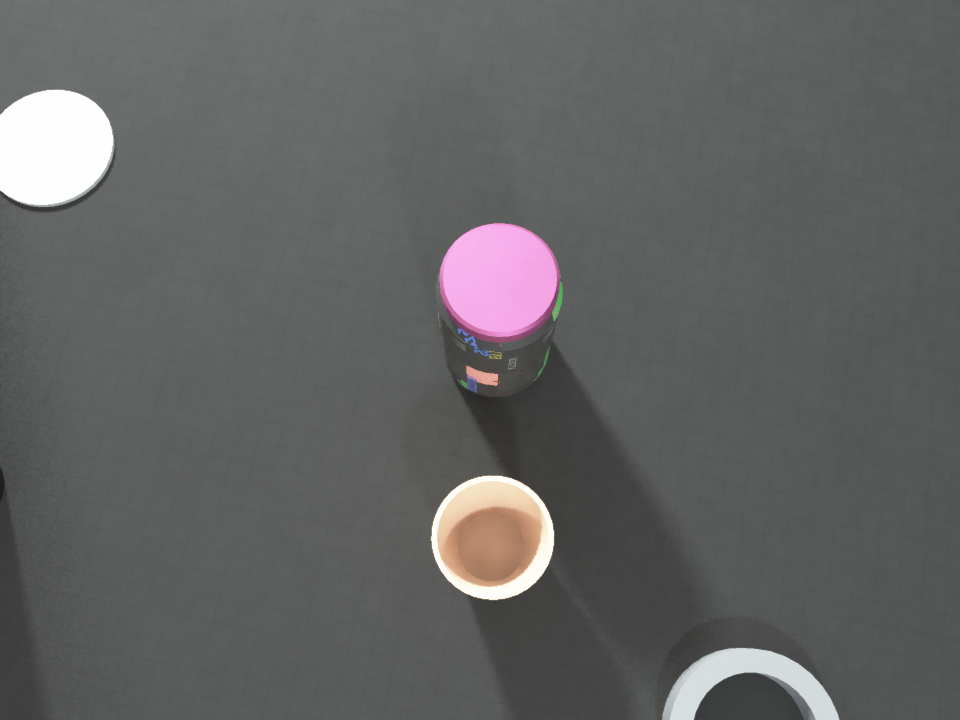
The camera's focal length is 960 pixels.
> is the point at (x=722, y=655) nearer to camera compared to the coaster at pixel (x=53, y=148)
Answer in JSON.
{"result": true}
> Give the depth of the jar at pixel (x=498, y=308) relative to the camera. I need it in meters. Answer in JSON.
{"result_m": 0.521}
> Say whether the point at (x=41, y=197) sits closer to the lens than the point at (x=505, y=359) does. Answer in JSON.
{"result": false}
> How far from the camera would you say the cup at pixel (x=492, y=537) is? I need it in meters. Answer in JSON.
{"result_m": 0.617}
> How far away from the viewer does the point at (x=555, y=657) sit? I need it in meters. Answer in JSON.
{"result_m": 0.601}
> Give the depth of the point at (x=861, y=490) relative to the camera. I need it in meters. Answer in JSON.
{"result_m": 0.630}
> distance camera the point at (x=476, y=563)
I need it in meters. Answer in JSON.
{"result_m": 0.613}
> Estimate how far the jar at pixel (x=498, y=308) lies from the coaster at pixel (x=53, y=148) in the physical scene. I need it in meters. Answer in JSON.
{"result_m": 0.381}
